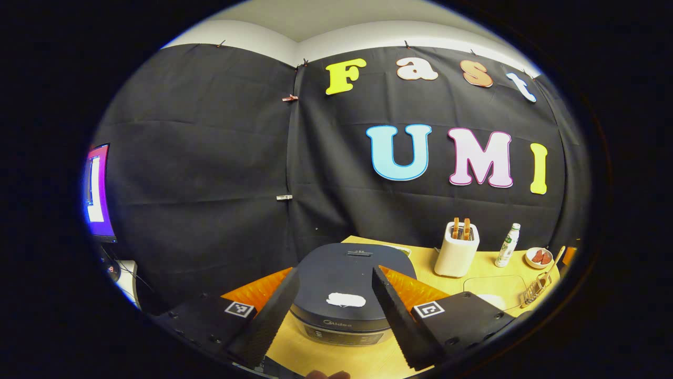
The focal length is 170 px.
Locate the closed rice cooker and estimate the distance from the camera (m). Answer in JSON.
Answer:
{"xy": [349, 286], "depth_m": 0.232}

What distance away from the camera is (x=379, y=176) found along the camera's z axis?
2.678 feet

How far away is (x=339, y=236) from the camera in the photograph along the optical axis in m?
0.938

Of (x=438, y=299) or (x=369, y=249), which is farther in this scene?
(x=369, y=249)

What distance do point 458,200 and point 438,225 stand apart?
0.166m

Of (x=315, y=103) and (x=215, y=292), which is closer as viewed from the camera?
(x=215, y=292)

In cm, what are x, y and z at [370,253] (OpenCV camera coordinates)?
(7.3, 15.1, 33.1)

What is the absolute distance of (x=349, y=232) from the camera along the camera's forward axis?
911mm

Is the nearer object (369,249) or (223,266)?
(369,249)

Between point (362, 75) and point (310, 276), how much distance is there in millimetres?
1140

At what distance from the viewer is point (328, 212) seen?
3.118 ft

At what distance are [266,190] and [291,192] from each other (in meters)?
0.179

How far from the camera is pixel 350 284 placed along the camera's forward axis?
237 millimetres

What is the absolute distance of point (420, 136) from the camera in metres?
0.704

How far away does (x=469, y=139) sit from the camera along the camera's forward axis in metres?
0.578

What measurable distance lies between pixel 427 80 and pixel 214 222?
137.3 cm

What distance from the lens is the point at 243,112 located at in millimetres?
721

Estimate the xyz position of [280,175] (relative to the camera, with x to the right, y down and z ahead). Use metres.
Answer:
(-0.344, -0.115, 0.993)
